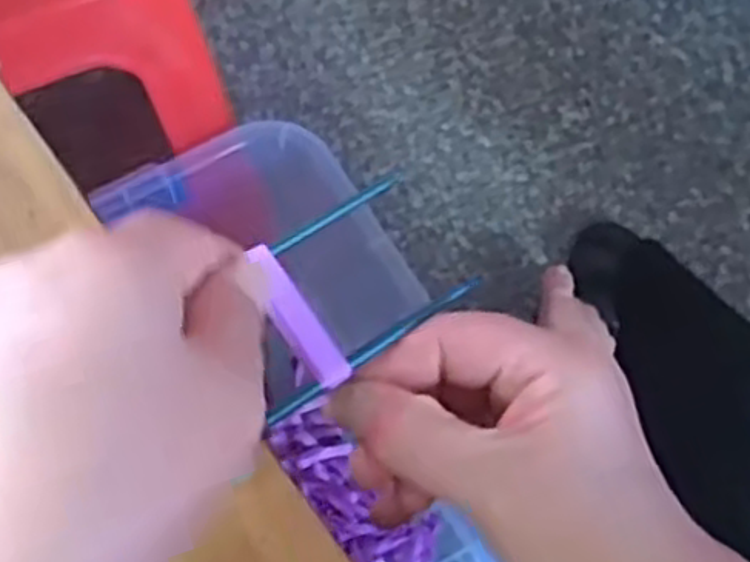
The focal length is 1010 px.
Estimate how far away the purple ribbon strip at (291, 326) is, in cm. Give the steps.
Edge pixels: (246, 252), (340, 384)
Actual size ~ 5.2 cm
Apparent size = sqrt((340 - 246)**2 + (384 - 252)**2) = 162 px
Depth = focal length * actual size / apparent size = 1010 * 5.2 / 162 = 32.4 cm
